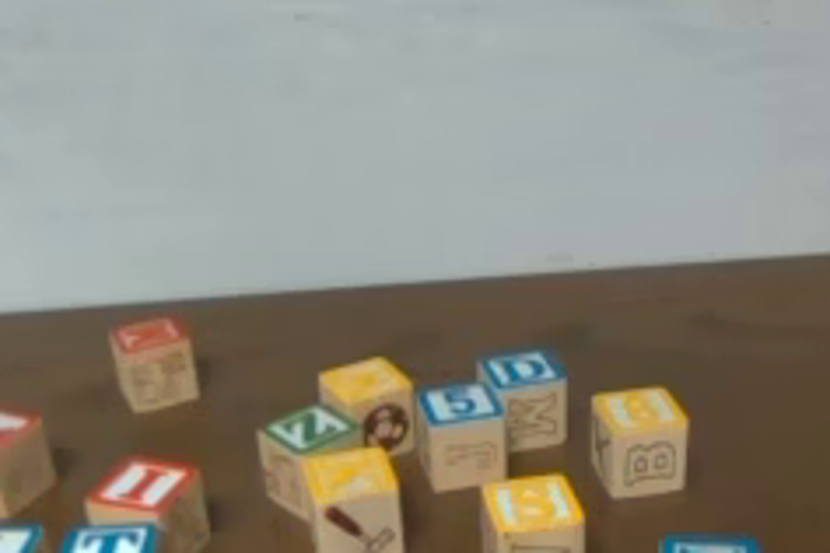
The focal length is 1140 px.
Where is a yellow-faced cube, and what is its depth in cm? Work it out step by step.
Pixel: (534, 509)
Edge pixels: (485, 537), (583, 537)
Apparent span = 583 - 485 = 98 px
Physical span: about 3.2 cm
Depth = focal length * physical span / apparent span = 1140 * 3.2 / 98 = 37.2 cm
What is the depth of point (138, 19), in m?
0.545
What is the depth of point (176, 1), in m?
0.543
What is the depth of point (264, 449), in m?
0.432
